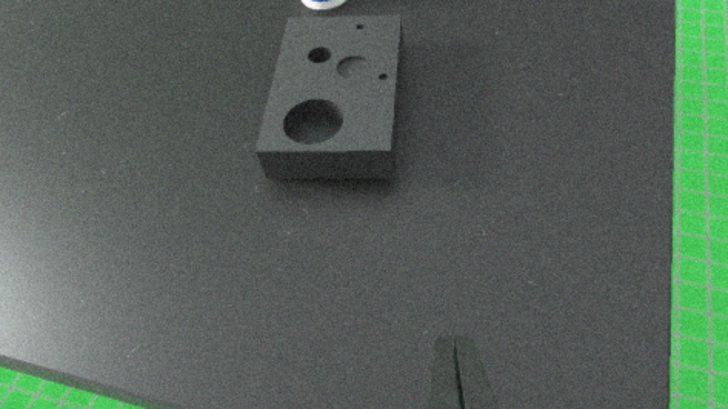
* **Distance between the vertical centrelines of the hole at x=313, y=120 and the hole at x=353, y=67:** 5.4 cm
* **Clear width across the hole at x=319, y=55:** 1.7 cm
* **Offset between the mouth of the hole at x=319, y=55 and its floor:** 1.2 cm
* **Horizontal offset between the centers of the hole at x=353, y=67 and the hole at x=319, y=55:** 2.8 cm
